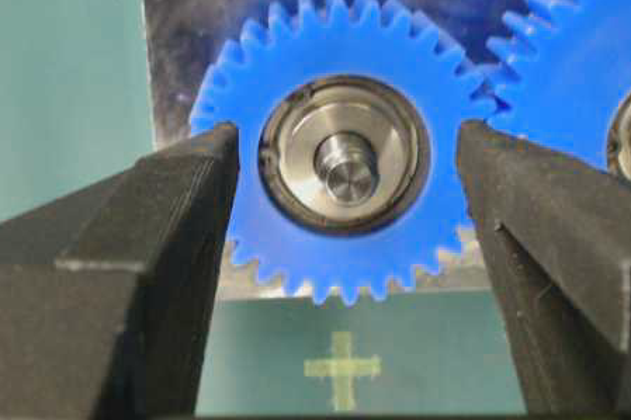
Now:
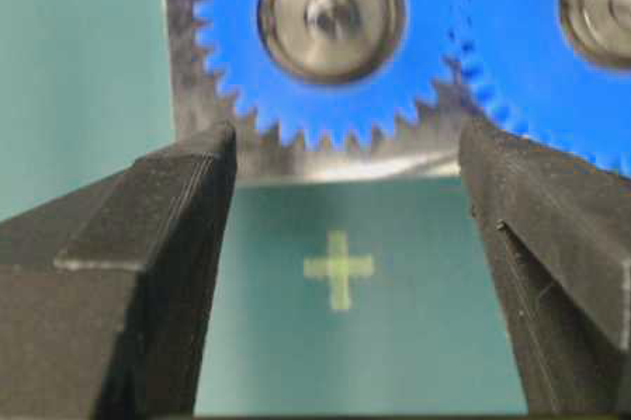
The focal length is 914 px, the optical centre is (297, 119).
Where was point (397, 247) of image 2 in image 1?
[406, 347]
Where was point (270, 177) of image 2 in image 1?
[269, 293]
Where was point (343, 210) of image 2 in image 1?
[348, 308]
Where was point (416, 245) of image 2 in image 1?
[427, 344]
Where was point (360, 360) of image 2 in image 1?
out of view
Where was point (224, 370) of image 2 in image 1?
out of view
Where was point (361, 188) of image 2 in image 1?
hidden
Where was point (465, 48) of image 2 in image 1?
hidden
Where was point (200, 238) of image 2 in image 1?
on the gripper
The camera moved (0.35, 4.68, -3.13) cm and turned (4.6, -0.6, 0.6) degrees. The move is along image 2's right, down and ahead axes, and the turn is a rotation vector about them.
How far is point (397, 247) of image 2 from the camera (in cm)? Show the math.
Match in image 1: (406, 347)
Lens distortion: small
Without the rotation = (406, 347) rotated by (-4.6, 0.6, -0.6) degrees = (421, 426)
Shift in y = 426 − 247 = 179 px
Pixels from centre = 426 − 119 = 307 px
Depth = (focal length × move down − pixels from centre × move ahead) / shift = (914 × 4.68 − 307 × (-3.13)) / 179 = (4277.52 − (-960.91)) / 179 = 5238.43 / 179 = 29.3 cm
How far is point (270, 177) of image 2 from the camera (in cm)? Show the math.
Match in image 1: (269, 293)
Lens distortion: small
Without the rotation = (269, 293) rotated by (-4.6, 0.6, -0.6) degrees = (280, 371)
Shift in y = 371 − 177 = 194 px
Pixels from centre = 371 − 119 = 252 px
Depth = (focal length × move down − pixels from centre × move ahead) / shift = (914 × 4.68 − 252 × (-3.13)) / 194 = (4277.52 − (-788.76)) / 194 = 5066.28 / 194 = 26.1 cm
